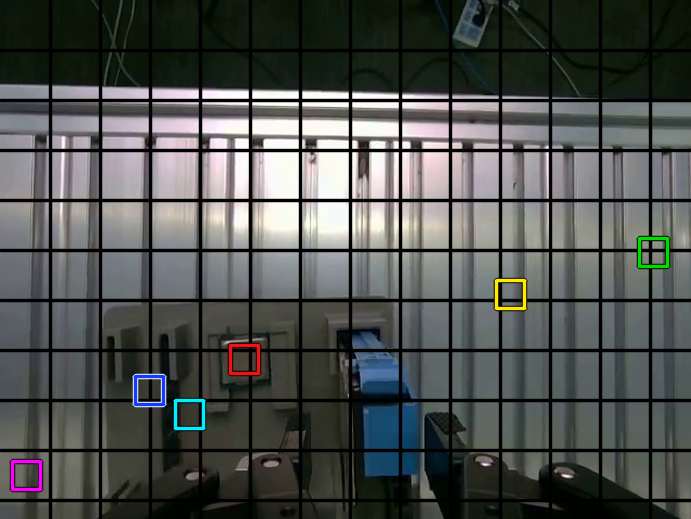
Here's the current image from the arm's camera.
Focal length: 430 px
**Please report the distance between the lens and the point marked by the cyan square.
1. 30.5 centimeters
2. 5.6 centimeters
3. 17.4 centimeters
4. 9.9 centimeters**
1. 30.5 centimeters

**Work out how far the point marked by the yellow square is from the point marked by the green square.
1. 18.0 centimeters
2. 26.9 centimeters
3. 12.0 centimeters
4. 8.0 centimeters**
3. 12.0 centimeters

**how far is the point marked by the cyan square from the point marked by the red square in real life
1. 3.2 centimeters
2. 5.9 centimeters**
2. 5.9 centimeters

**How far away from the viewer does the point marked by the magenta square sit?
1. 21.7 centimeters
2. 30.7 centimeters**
2. 30.7 centimeters

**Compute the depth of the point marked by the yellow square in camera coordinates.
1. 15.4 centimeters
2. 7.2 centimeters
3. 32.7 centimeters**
3. 32.7 centimeters

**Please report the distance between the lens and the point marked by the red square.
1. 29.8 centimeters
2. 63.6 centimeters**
1. 29.8 centimeters

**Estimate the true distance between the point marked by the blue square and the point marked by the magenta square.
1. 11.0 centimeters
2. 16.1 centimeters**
1. 11.0 centimeters

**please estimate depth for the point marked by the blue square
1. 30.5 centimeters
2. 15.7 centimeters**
1. 30.5 centimeters

